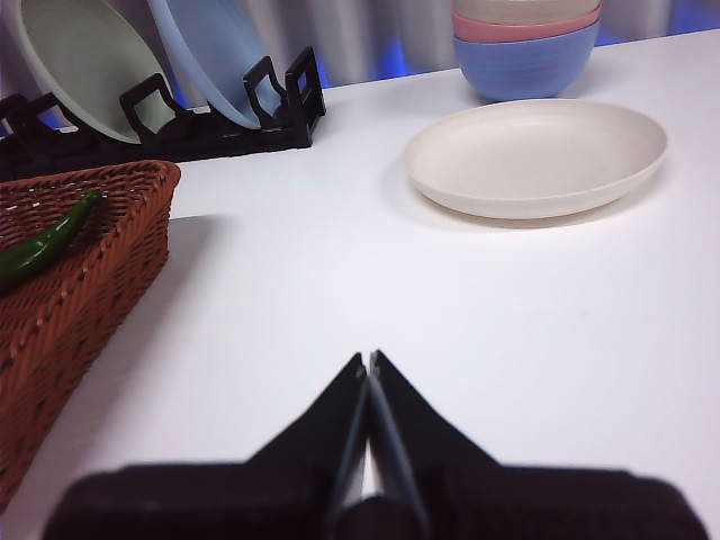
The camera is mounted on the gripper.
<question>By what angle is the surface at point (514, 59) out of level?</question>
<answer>72°.</answer>
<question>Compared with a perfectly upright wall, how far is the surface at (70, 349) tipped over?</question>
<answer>21°.</answer>
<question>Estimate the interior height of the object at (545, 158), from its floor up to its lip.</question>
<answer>2.5 centimetres.</answer>
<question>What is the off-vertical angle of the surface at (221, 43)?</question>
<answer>18°.</answer>
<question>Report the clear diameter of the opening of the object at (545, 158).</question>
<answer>19.1 centimetres.</answer>
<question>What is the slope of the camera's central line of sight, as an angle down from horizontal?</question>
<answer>34°.</answer>
